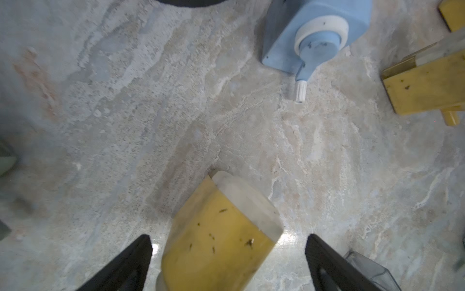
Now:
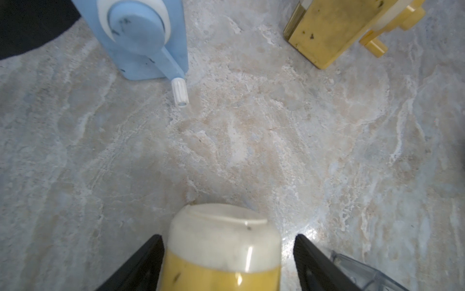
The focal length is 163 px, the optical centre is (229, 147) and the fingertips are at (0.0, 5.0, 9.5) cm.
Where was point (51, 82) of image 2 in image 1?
[207, 41]
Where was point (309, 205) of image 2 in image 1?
[348, 211]
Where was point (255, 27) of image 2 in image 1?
[362, 56]
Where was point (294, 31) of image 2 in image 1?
[393, 76]
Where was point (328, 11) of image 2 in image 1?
[435, 76]
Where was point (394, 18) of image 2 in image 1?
out of view
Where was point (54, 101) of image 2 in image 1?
[206, 57]
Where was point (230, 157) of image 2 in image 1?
[309, 154]
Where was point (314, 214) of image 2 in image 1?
[348, 219]
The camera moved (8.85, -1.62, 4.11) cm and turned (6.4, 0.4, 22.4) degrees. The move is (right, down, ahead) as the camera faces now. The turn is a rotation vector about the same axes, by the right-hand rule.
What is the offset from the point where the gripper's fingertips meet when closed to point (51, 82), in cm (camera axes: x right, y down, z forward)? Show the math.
In image 1: (207, 41)
Lens distortion: small
Without the rotation = (207, 41) rotated by (-6.4, -0.4, -22.4) degrees = (174, 80)
Shift in x = 174 - 51 = 123 px
Pixels from centre = 174 - 229 = -55 px
Depth = (focal length · move right - pixels from centre · move ahead) / shift = (163 · 8.85 - (-55) · 4.11) / 123 = (1442.55 - (-226.05)) / 123 = 1668.6 / 123 = 13.6 cm
Right of the camera ≈ -14.9 cm
Down from the camera ≈ -5.1 cm
From the fingertips = (right, down, depth) - fingertips = (-14.9, -5.1, 13.6) - (0.0, 5.0, 9.5) = (-14.9, -10.1, 4.1) cm
Between the fingers? no
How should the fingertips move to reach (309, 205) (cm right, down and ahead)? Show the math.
In image 1: (348, 211)
Lens distortion: small
Without the rotation = (348, 211) rotated by (-6.4, -0.4, -22.4) degrees = (370, 179)
Shift in x = 370 - 309 = 61 px
Pixels from centre = 370 - 229 = 141 px
Depth = (focal length · move right - pixels from centre · move ahead) / shift = (163 · 8.85 - 141 · 4.11) / 61 = (1442.55 - 579.51) / 61 = 863.04 / 61 = 14.1 cm
Right of the camera ≈ 6.9 cm
Down from the camera ≈ 4.6 cm
From the fingertips = (right, down, depth) - fingertips = (6.9, 4.6, 14.1) - (0.0, 5.0, 9.5) = (6.9, -0.4, 4.6) cm
Between the fingers? no
